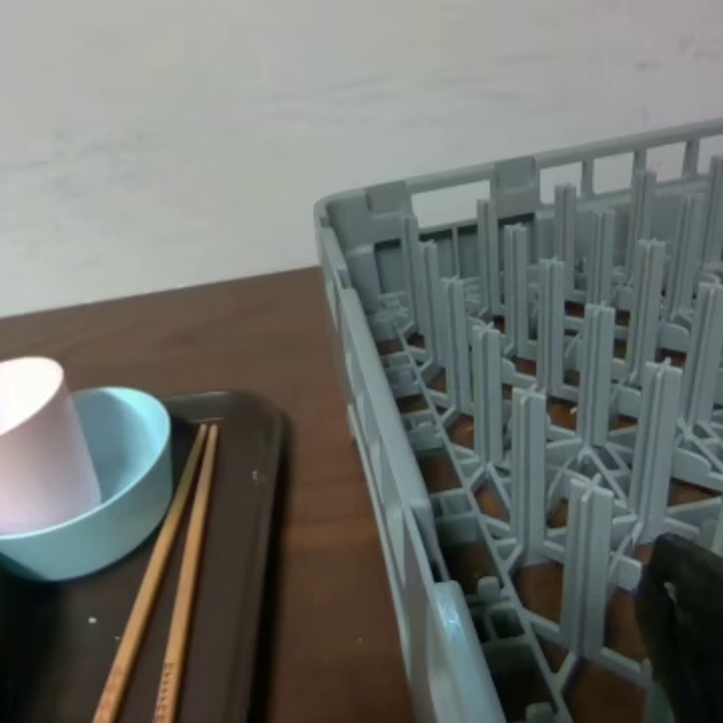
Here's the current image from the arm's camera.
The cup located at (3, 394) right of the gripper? Nope.
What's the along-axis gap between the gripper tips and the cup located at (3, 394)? 225 millimetres.
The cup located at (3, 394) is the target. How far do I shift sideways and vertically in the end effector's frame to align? 159 millimetres left; 85 millimetres down.
